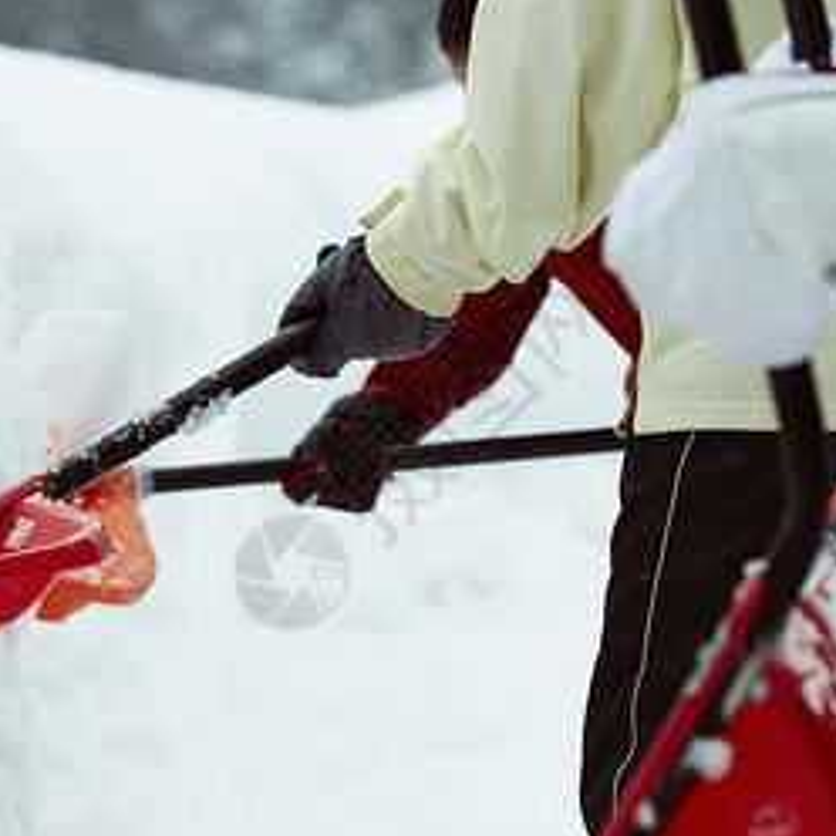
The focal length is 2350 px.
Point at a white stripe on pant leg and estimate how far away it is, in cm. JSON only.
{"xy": [652, 625], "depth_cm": 255.7}
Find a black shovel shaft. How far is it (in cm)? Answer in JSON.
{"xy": [396, 460], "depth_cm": 376.7}
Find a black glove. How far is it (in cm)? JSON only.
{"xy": [359, 315], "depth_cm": 289.2}
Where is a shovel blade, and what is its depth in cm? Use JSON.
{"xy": [21, 564], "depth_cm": 283.9}
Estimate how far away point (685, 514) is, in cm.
253.3
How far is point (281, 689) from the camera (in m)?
4.635
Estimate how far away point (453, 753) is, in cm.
436.1
